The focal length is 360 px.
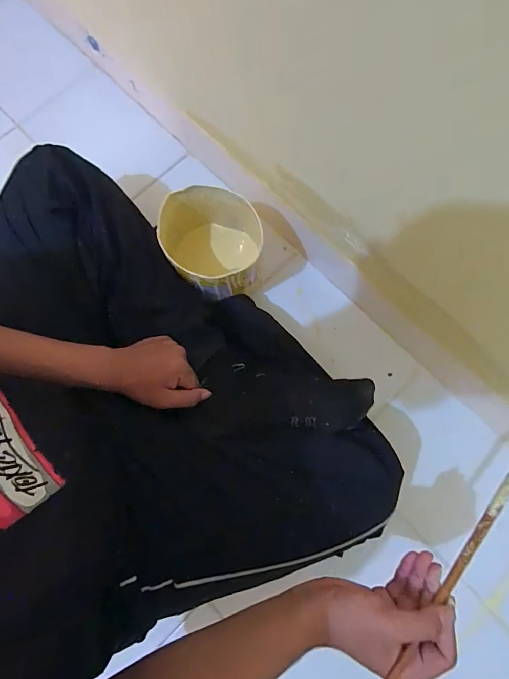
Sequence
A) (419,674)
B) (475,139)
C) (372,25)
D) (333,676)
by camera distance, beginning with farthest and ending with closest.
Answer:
(475,139) → (333,676) → (372,25) → (419,674)

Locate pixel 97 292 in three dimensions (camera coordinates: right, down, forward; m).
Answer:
(-0.230, -0.069, 0.532)

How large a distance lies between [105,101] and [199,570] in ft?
3.008

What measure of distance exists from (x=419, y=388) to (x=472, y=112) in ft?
1.489

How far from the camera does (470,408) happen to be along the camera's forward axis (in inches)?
23.72

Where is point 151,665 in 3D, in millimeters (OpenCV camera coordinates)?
(-102, 321, 358)

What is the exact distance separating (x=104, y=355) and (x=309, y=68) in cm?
45.1

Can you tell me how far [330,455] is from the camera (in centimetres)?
45.8

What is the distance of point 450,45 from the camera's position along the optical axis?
1.590 feet

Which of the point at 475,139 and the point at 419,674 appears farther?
the point at 475,139

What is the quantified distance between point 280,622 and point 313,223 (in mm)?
498

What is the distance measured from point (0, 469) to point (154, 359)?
19.6 centimetres

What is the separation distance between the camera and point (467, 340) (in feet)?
1.534

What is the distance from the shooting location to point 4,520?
0.260m

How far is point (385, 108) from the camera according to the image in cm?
55.7

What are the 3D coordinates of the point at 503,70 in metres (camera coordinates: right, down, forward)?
(0.359, -0.388, 0.524)

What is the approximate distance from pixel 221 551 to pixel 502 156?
2.547 ft

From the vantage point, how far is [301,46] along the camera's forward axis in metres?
0.436

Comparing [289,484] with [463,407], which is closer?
[289,484]

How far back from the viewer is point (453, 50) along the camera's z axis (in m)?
0.493

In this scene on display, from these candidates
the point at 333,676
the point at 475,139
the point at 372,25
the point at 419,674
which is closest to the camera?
the point at 419,674

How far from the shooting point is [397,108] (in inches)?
22.08

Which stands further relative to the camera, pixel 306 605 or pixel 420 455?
pixel 420 455
